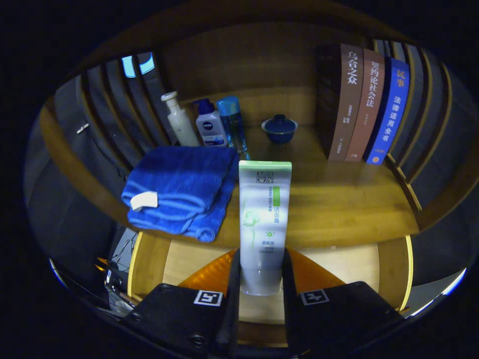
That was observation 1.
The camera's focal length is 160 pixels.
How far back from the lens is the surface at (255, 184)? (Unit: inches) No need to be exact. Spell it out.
four inches
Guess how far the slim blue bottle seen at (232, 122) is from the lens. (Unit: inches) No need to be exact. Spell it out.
eleven inches
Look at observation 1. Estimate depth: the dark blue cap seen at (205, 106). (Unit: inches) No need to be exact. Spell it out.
twelve inches
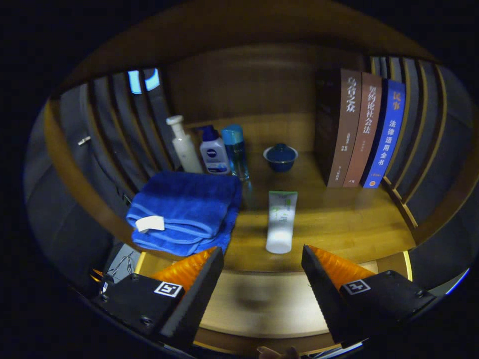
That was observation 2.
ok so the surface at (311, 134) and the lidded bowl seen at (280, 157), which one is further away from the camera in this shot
the surface at (311, 134)
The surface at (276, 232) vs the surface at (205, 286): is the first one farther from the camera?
yes
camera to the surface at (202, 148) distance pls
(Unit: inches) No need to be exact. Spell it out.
fourteen inches
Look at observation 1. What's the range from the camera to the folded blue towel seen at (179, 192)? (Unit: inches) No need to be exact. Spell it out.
eight inches
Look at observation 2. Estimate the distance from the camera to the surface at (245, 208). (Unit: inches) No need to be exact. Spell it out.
eleven inches
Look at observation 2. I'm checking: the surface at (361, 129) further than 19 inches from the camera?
no
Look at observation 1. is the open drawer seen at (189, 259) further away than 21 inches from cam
no
